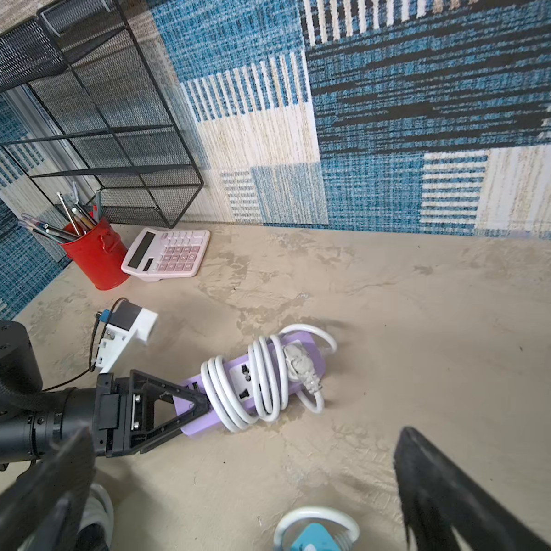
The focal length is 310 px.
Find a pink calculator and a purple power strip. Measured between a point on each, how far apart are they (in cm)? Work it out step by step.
Pink calculator: at (164, 255), depth ≈ 59.6 cm
Purple power strip: at (210, 419), depth ≈ 31.0 cm
Gap across the image ≈ 20.8 cm
Depth gap = 59.6 - 31.0 = 28.6 cm
Distance = √(gap across the image² + depth gap²) = √(20.8² + 28.6²) = 35.4 cm
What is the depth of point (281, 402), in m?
0.314
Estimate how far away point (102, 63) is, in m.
0.533
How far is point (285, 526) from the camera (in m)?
0.242
